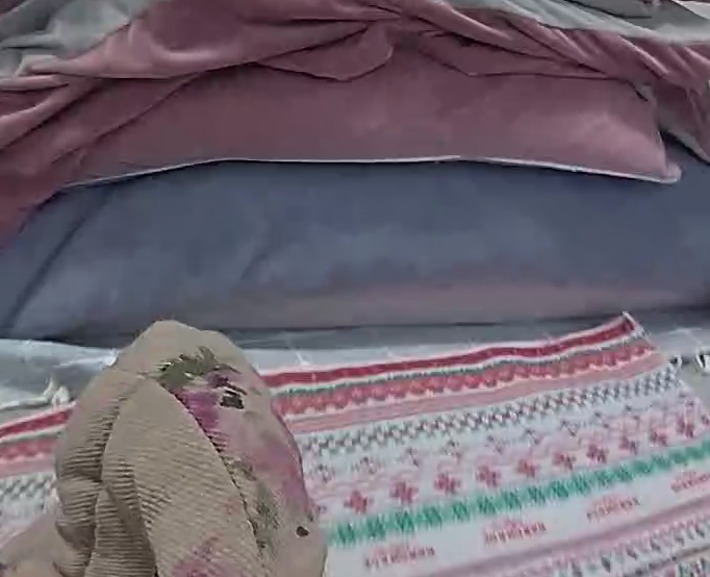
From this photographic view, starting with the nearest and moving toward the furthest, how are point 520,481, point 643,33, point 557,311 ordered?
1. point 520,481
2. point 643,33
3. point 557,311

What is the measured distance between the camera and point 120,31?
39.1 centimetres

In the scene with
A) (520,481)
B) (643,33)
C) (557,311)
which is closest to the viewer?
(520,481)

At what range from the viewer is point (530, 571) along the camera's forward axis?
0.303 metres

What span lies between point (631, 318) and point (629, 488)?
189mm

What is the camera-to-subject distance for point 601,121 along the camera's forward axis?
1.488 feet

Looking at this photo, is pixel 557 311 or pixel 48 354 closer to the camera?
pixel 48 354

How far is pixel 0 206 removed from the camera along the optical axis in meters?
0.422

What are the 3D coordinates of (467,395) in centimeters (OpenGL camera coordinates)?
(7.9, -7.1, -43.6)

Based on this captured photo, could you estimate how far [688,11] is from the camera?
442 mm

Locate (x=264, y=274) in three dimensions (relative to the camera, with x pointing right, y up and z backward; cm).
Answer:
(-6.5, 1.0, -46.8)

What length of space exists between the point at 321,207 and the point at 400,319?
0.340 ft

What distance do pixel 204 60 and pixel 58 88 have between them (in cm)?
10.4

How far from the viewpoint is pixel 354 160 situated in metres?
0.457

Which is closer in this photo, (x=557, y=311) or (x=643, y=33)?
(x=643, y=33)

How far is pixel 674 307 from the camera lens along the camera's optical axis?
51.7 centimetres

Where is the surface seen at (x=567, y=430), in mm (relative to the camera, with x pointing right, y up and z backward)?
(145, -89, -407)

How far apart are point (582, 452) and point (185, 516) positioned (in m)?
0.346

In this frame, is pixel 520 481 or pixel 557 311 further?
pixel 557 311

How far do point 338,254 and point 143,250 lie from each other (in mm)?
145

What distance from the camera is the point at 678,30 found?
0.434 m

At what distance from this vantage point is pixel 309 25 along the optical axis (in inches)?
16.14

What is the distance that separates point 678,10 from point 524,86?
0.540ft
